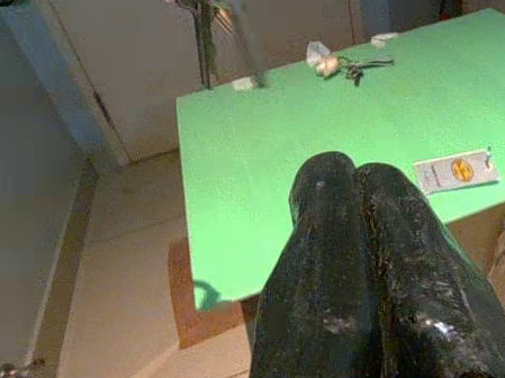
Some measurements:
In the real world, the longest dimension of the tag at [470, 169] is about 3.2in.
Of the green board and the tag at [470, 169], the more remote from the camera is the green board.
